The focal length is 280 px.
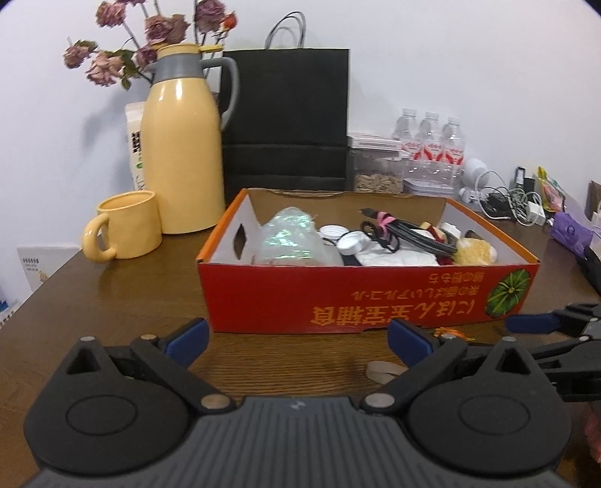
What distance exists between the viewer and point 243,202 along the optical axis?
367 millimetres

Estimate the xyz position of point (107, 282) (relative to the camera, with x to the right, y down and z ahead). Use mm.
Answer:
(-241, 41, 293)

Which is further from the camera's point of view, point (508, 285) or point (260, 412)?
point (508, 285)

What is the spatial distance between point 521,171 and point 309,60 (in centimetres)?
67.4

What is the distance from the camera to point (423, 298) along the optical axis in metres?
0.217

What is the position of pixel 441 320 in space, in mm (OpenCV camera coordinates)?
(132, 65, 232)

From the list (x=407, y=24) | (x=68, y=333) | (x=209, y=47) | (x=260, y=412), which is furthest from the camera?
(x=407, y=24)

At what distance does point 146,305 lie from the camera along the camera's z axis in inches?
10.33

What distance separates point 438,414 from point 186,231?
1.421 ft

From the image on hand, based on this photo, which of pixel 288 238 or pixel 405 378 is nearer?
pixel 405 378

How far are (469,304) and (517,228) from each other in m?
0.477

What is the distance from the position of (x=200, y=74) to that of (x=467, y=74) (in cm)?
64.7

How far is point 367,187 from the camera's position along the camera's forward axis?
53.9 cm

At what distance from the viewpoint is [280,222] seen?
0.210 m

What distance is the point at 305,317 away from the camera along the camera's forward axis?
0.729 feet

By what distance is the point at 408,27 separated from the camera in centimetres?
48.4

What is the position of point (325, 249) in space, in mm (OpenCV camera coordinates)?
(21, -1, 220)

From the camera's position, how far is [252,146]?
0.518m

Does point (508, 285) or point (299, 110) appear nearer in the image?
point (508, 285)

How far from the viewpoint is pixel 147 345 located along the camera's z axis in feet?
0.273

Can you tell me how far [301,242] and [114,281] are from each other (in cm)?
25.5

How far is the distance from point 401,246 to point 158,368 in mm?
246

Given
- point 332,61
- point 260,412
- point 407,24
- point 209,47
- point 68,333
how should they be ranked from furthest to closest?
point 407,24 → point 332,61 → point 209,47 → point 68,333 → point 260,412
